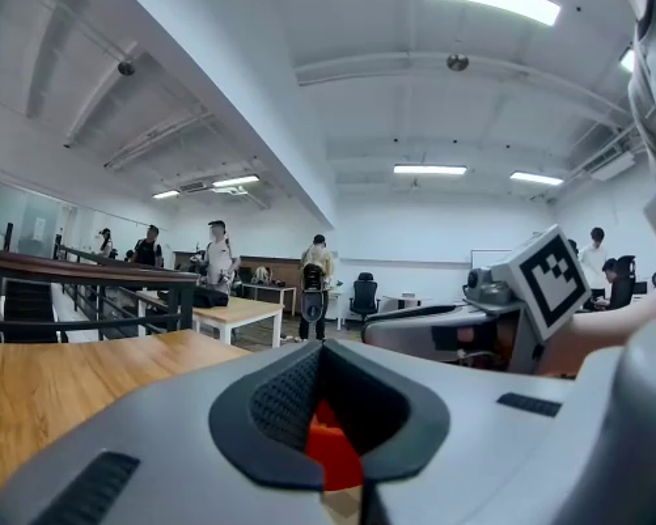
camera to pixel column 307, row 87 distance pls Its depth is about 197.8 cm.
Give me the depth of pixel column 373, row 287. Looks like 379.6 cm.
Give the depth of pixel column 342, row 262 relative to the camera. Roughly 439.7 cm.
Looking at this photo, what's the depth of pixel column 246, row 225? Approximately 481.7 cm.
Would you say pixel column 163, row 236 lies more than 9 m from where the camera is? no
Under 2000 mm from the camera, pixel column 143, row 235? no
